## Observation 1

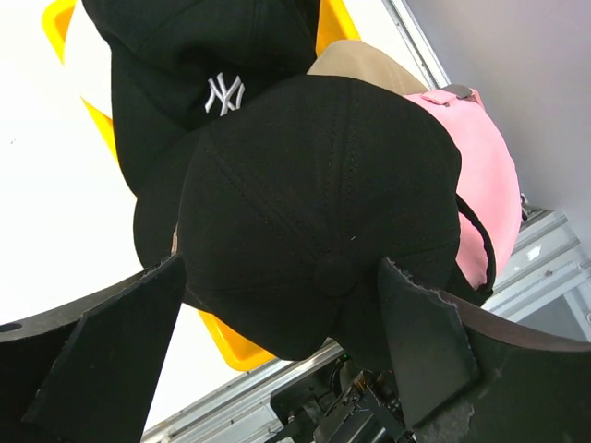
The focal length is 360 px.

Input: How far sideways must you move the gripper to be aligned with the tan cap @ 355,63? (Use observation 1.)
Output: right 5.1 cm
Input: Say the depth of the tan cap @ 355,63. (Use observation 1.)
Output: about 27.2 cm
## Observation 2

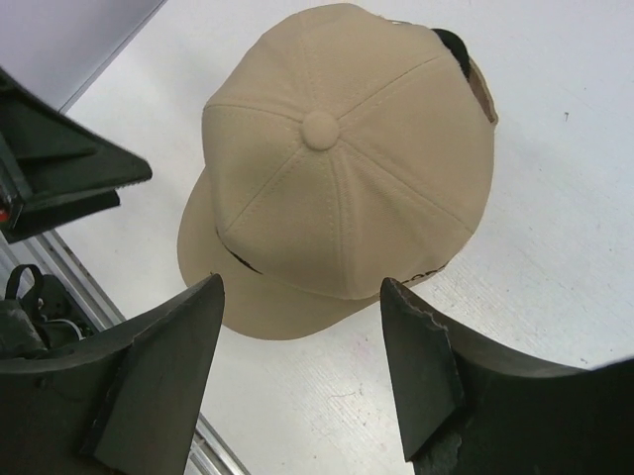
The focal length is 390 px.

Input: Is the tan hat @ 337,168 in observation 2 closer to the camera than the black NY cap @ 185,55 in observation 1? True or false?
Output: true
